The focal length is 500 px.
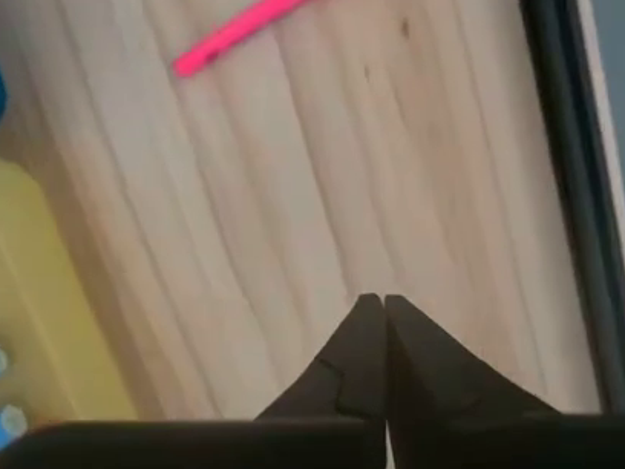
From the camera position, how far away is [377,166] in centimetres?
26.3

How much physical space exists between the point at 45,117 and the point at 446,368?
239 millimetres

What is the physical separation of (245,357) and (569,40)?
24.2 centimetres

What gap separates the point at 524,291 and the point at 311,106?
162mm

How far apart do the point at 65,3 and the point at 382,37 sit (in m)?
0.153

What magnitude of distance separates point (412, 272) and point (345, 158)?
74mm

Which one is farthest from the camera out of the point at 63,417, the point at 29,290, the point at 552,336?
the point at 552,336

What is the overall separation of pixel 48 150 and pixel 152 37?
0.246 feet

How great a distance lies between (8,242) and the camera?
0.191 m

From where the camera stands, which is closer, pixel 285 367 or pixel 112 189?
pixel 112 189

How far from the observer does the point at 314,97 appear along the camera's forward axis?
10.02 inches

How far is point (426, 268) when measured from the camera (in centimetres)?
27.5

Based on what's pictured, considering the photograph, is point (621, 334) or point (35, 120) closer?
point (35, 120)

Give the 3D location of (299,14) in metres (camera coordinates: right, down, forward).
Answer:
(-0.006, -0.110, 0.247)

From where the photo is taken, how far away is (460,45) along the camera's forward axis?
258 millimetres

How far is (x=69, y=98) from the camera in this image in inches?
9.54

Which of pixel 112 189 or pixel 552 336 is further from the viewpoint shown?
pixel 552 336

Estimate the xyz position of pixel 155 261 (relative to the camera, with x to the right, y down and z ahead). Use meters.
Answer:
(-0.081, 0.014, 0.259)

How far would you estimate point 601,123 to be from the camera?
0.264 metres

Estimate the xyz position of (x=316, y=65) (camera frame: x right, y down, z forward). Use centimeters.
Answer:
(0.2, -8.6, 25.2)

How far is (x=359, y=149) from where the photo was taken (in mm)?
261

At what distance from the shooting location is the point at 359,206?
26.6cm

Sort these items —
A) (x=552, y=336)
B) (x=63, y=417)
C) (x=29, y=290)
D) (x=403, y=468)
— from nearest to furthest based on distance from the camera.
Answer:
1. (x=403, y=468)
2. (x=29, y=290)
3. (x=63, y=417)
4. (x=552, y=336)
